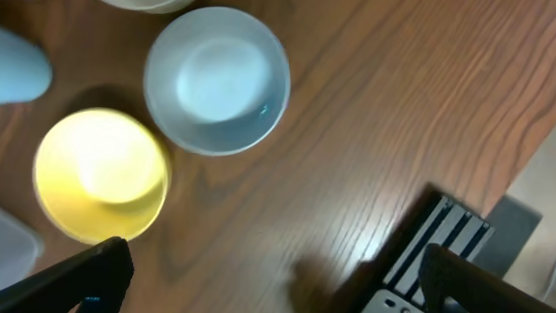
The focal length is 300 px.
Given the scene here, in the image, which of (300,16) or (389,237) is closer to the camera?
(300,16)

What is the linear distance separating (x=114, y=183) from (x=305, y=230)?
20.0 cm

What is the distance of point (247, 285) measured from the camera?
1.030 feet

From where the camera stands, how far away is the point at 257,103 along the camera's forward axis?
0.948 feet

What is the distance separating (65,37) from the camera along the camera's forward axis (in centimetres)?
28.7

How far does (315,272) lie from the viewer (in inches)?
12.24

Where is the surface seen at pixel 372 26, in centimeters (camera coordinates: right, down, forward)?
(8.8, -12.1, 28.1)

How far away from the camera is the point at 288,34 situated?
0.283m

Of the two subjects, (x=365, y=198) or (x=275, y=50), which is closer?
(x=275, y=50)

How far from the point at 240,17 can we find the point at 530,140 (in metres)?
0.298

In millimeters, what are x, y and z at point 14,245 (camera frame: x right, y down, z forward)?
(-280, 95, 312)

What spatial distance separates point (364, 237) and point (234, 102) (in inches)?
7.34

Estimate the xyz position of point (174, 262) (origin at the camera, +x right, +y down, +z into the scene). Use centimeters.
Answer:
(-10.8, 11.0, 31.3)

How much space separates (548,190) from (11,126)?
125.5 cm

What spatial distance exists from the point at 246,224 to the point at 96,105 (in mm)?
191

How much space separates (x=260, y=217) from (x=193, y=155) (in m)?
0.091

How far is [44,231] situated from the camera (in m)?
0.312

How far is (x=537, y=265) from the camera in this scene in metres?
0.953

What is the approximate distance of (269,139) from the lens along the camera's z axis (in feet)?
0.968

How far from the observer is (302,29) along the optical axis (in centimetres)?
28.2
